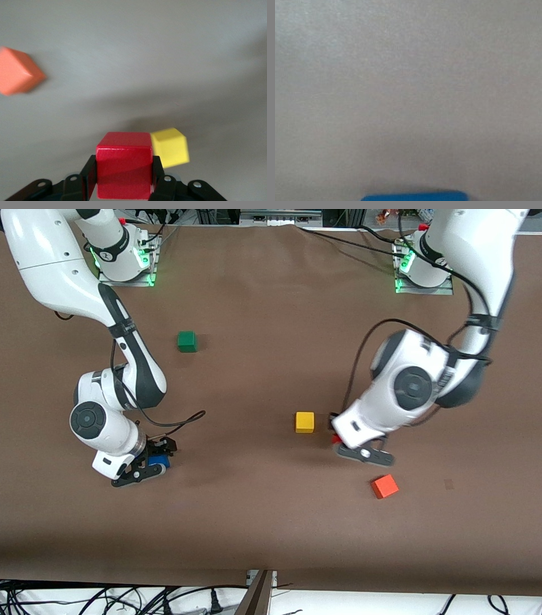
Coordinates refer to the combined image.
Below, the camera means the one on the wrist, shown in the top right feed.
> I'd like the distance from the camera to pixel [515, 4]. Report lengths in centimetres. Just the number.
16.8
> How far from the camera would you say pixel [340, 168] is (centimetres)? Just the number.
17.9
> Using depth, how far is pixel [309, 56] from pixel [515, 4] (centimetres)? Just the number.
9.3
